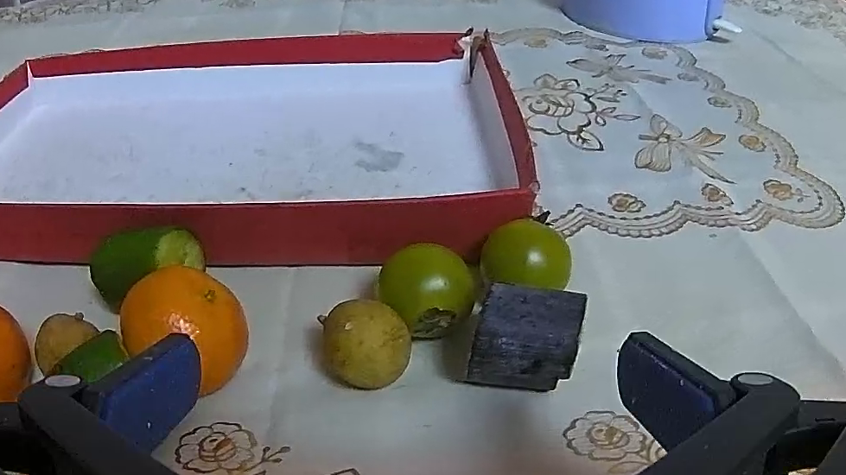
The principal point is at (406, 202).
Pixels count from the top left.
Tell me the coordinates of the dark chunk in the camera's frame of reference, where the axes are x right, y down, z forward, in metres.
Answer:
(0.034, 0.046, 0.190)
